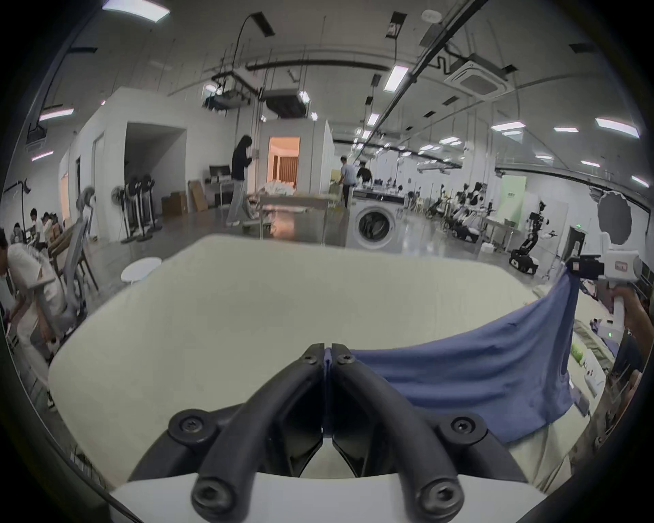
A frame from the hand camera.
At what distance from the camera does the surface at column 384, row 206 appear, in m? It's 1.956 metres away.
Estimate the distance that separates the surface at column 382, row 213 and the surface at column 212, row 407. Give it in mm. Approximately 2115 millimetres.
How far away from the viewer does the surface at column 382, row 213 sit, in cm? Depth: 202.7 centimetres.
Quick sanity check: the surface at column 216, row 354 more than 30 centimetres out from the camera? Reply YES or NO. YES.
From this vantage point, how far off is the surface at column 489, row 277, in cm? It's roughly 86.0 centimetres from the lens.
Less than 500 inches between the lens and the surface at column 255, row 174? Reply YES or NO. YES.
